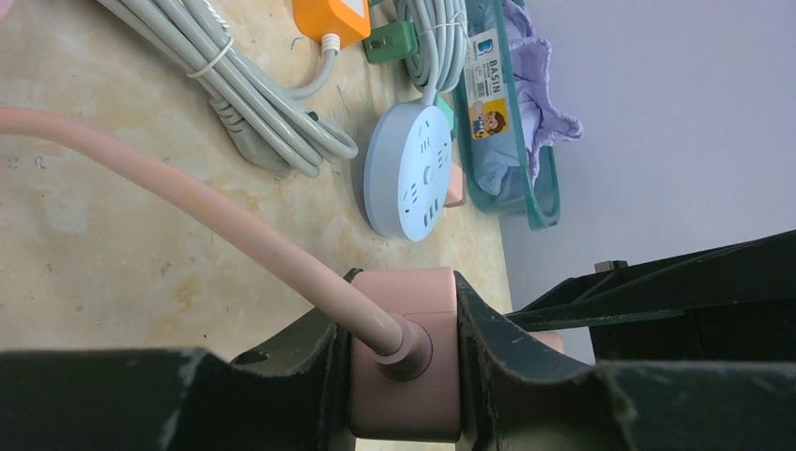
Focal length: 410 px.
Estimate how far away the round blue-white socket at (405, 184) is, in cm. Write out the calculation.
True span ≈ 10.0 cm
Edge pixels: (399, 237), (416, 104)
Span in the image = sqrt((416 - 399)^2 + (237 - 104)^2) = 134 px
Distance from the camera = focal length * true span / span in the image = 410 * 10.0 / 134 = 30.6 cm
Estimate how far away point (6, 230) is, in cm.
13.3
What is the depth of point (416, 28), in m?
0.343
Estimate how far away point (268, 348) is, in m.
0.078
